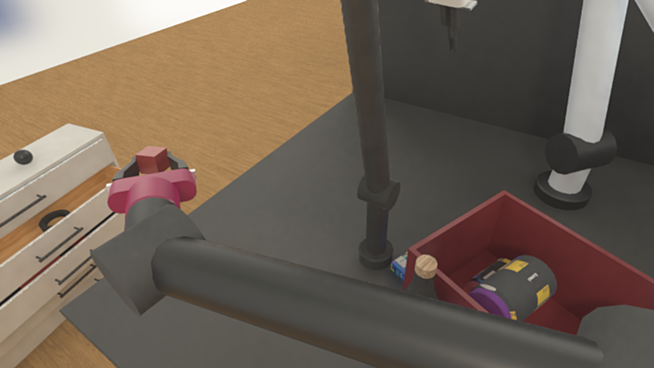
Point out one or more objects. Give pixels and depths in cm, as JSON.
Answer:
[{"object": "jar", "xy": [516, 288], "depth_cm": 62.2}, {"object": "cube", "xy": [152, 160], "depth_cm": 53.8}]

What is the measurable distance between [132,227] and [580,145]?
0.91 metres

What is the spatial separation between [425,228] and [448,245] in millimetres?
198

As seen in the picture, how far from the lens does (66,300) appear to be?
156.8cm

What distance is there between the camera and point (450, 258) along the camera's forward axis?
0.77 meters

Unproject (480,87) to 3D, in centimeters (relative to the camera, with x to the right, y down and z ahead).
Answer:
(49.6, -31.0, 123.8)

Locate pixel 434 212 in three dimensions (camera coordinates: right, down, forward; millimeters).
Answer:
(272, 73, 970)

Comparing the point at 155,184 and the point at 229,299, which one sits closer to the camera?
the point at 229,299

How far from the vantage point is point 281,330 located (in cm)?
29.4

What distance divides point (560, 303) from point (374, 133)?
1.687 feet

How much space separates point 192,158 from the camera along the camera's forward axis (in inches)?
97.67

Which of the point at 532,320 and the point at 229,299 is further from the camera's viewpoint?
the point at 532,320

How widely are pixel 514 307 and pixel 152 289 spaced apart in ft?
1.74

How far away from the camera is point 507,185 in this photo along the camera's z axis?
3.408 ft

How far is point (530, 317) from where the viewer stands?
73.3cm

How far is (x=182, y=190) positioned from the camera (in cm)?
48.1

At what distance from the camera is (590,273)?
0.67m
